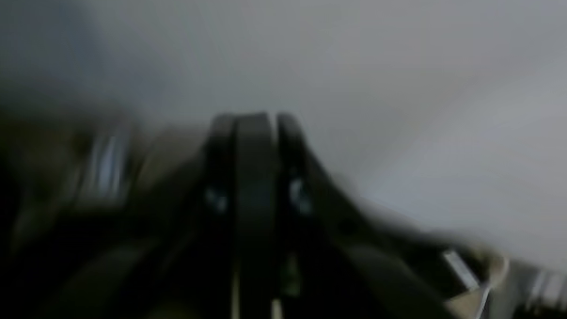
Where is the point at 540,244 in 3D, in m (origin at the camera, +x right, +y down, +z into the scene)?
(0.088, 0.030, 0.182)

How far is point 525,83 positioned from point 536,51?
10 mm

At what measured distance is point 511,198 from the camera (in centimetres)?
18.0

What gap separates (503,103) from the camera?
0.17 meters

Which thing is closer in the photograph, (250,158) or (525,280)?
(250,158)

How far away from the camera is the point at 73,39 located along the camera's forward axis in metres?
0.20

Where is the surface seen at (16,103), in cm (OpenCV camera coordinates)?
(-11.5, -2.4, 21.2)

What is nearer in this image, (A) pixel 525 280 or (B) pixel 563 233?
(B) pixel 563 233

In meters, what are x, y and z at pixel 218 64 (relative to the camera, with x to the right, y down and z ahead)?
(-0.025, -0.035, 0.190)

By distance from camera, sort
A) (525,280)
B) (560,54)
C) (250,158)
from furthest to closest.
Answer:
1. (525,280)
2. (560,54)
3. (250,158)

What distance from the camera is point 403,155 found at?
0.603ft

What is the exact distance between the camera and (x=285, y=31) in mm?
183

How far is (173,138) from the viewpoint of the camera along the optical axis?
0.20 metres

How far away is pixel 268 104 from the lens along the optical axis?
190 millimetres

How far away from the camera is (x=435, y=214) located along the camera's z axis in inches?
7.32

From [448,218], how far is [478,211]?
0.034ft

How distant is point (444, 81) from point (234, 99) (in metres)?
0.07

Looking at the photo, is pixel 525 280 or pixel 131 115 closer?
pixel 131 115

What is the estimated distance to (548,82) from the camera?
171mm

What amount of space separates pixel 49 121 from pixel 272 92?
0.10 metres

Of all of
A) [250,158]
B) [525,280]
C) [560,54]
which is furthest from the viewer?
[525,280]
